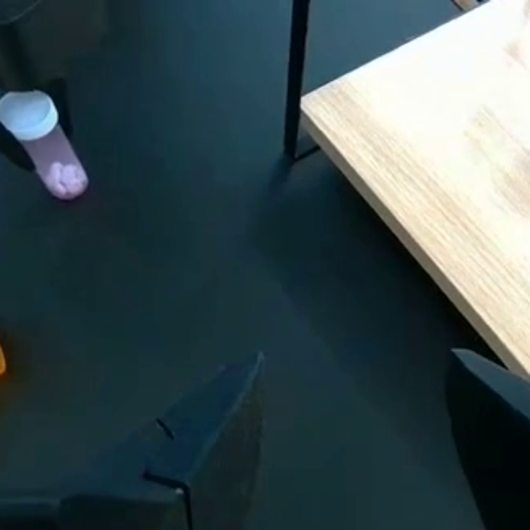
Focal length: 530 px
Would the white cap at (25,108) be on the left or right hand side of a person looking over the camera's shoulder?

Left.

If the gripper slid straight sideways into the white cap at (25,108), which side of the white cap at (25,108), as the camera sees it, would not take the hit, left or right?

Left.

